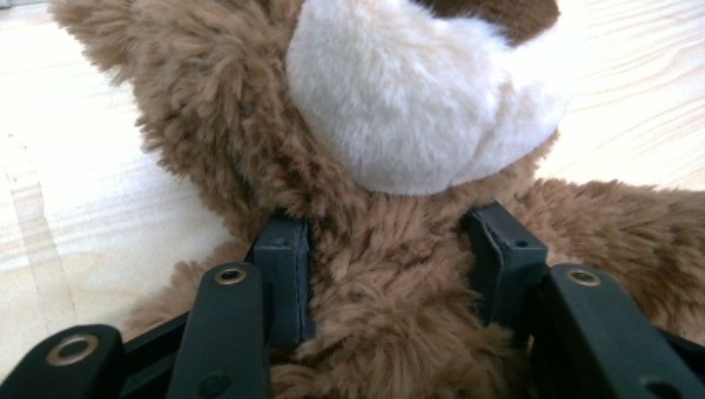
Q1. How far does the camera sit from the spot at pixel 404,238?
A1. 8.6 centimetres.

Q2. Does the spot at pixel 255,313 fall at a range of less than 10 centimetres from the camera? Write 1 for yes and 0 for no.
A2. 1

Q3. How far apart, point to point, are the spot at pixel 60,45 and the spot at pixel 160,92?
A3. 13.0 centimetres.

